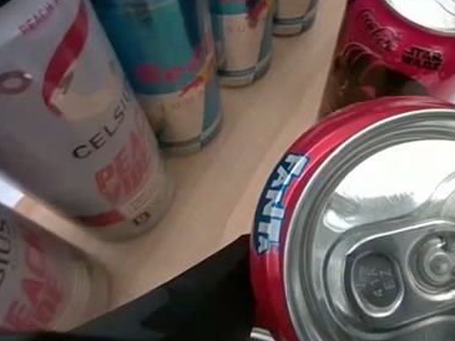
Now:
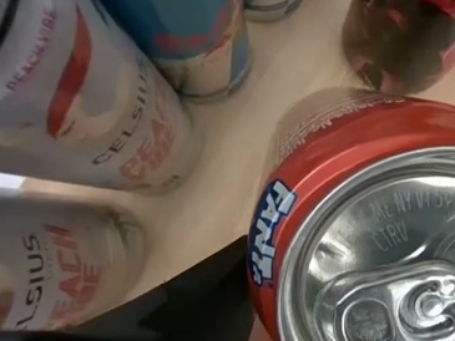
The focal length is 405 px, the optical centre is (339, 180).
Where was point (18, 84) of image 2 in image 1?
[28, 29]
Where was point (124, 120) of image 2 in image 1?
[107, 113]
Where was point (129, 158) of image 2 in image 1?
[106, 164]
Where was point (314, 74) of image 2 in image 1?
[280, 130]
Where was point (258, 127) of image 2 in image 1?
[229, 177]
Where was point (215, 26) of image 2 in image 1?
[190, 63]
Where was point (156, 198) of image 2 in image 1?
[125, 246]
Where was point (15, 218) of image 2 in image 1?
out of view
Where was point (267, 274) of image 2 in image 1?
moved
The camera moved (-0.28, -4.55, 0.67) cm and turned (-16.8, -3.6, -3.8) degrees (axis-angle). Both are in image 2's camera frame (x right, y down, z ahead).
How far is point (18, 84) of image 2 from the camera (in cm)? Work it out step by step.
In image 1: (28, 29)
Lens distortion: too large to triangulate
Depth by eye ~ 7.2 cm
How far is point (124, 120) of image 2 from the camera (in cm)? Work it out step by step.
In image 1: (107, 113)
Lens distortion: small
With the camera's turn undone = (107, 113) rotated by (16.8, 3.6, 3.8) degrees = (127, -31)
Disparity in y = -31 - 120 = -151 px
Pixels from centre = -31 - 180 = -211 px
Depth = (focal length * move down - pixels from centre * move ahead) / disparity = (405 * (-4.55) - (-211) * 0.67) / (-151) = (-1842.75 - (-141.37)) / (-151) = -1701.38 / (-151) = 11.3 cm
